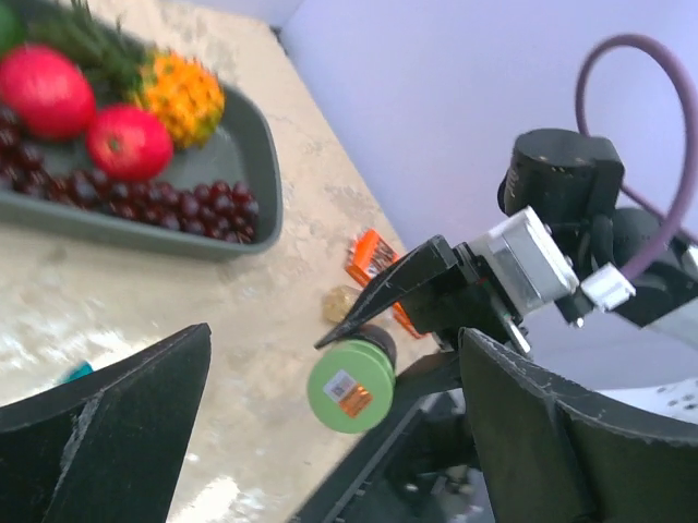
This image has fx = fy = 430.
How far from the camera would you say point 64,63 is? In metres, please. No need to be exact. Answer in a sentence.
The camera is separated from point 64,63 by 0.39 metres.
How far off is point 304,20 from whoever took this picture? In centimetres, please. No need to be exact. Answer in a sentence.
The distance between the lens and point 304,20 is 84 centimetres.
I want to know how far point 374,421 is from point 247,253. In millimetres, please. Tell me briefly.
Straight-line distance, point 374,421 to point 247,253: 270 millimetres.
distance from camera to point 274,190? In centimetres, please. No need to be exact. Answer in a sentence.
Point 274,190 sits 53 centimetres from the camera.
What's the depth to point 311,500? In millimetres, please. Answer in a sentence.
Point 311,500 lies at roughly 446 millimetres from the camera.
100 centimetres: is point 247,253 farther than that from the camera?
No.
